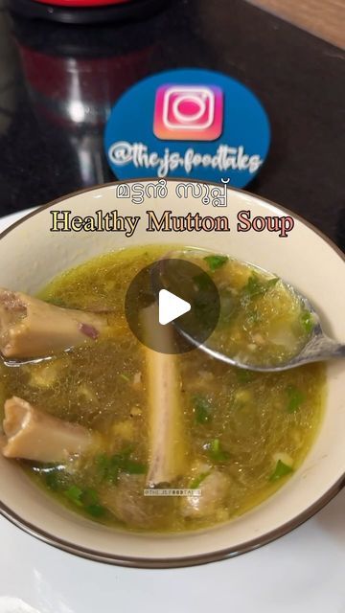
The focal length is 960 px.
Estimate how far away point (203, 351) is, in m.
0.381
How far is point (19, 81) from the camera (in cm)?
53.5
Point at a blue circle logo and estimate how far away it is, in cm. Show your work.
Position in the image: (187, 128)
Edge pixels: (106, 128), (269, 130)
Span in the image = √((269 - 106)² + (130 - 128)²) = 163 px
Real span ≈ 7.9 cm
Depth = focal length · real span / span in the image = 960 · 7.9 / 163 = 46.5 cm
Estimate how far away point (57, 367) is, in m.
0.376
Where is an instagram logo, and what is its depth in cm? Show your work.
Position in the image: (188, 113)
Edge pixels: (154, 114), (222, 111)
Span in the image = √((222 - 154)² + (114 - 111)²) = 68 px
Real span ≈ 3.3 cm
Depth = focal length · real span / span in the image = 960 · 3.3 / 68 = 46.6 cm
